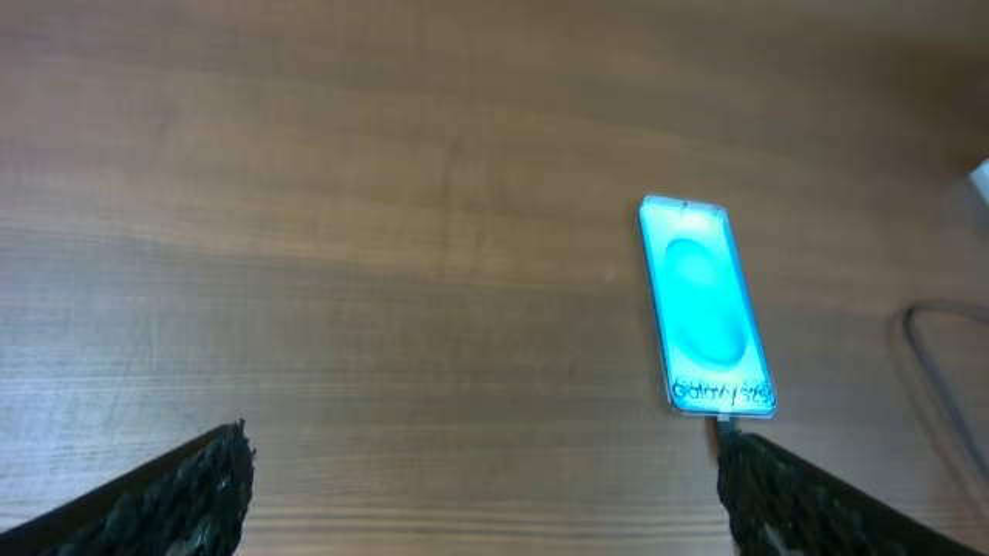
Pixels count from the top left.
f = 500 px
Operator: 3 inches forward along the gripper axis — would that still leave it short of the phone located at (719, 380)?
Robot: yes
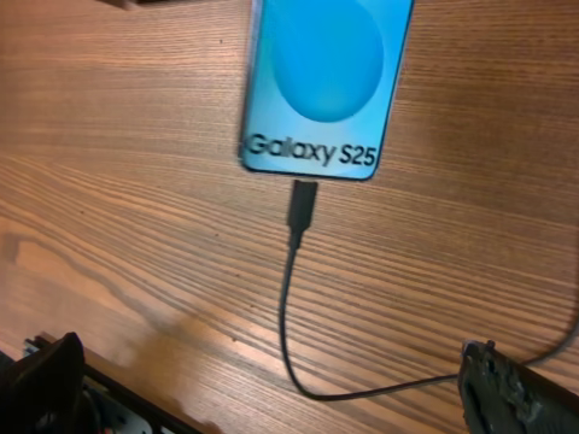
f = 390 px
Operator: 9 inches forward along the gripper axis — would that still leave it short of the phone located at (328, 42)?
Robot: no
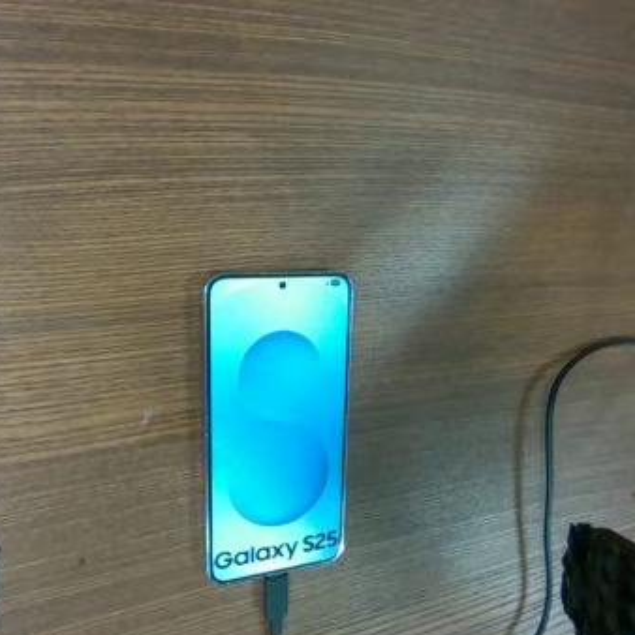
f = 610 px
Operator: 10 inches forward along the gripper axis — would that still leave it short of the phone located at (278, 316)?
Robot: no
